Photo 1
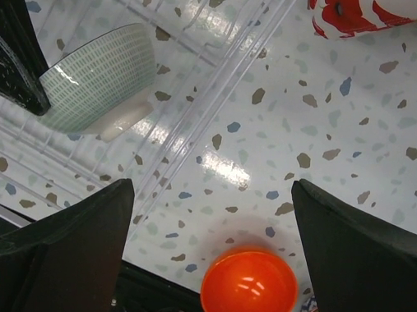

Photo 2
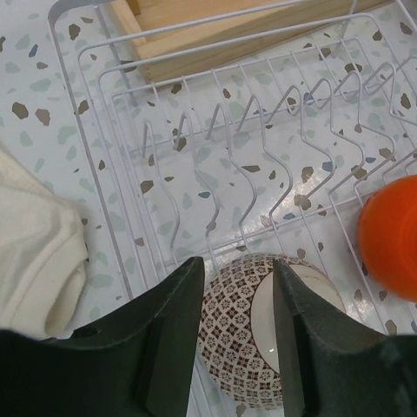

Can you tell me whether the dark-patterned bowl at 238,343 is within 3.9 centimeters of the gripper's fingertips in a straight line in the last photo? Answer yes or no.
no
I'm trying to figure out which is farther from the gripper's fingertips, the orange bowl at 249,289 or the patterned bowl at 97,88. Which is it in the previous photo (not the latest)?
orange bowl
